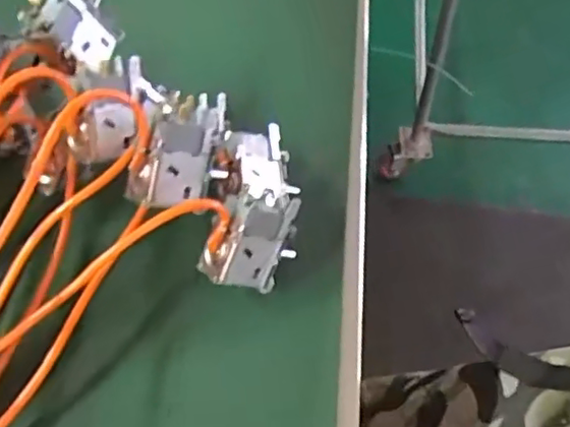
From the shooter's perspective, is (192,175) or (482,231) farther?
(482,231)

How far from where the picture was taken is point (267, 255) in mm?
347

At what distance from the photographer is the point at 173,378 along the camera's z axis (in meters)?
0.344

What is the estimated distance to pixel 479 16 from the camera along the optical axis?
56.77 inches

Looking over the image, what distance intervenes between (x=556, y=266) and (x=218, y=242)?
1174 mm

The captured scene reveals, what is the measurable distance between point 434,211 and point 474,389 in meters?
0.932

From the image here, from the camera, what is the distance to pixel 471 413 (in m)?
0.430

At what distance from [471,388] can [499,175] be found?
38.74 inches

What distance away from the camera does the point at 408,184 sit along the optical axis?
1.358 metres

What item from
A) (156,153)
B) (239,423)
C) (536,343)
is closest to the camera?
(156,153)

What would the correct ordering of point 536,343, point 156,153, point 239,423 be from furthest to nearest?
point 536,343
point 239,423
point 156,153

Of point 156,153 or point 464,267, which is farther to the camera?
point 464,267

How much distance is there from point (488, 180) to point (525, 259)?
181mm

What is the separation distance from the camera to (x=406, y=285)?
1369mm

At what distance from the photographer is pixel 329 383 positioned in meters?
0.364

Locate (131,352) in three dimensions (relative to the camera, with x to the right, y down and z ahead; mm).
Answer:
(-83, 75, 341)

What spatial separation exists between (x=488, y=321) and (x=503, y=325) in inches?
1.20

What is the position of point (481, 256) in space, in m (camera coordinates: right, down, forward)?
(0.412, 0.091, 1.362)

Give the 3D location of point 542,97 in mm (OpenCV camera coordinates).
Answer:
(581, -264, 1479)

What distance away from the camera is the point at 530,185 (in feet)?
4.436

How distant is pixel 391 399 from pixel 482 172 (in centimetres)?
97.6

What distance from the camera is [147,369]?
34.0cm

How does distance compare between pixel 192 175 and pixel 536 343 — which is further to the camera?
pixel 536 343
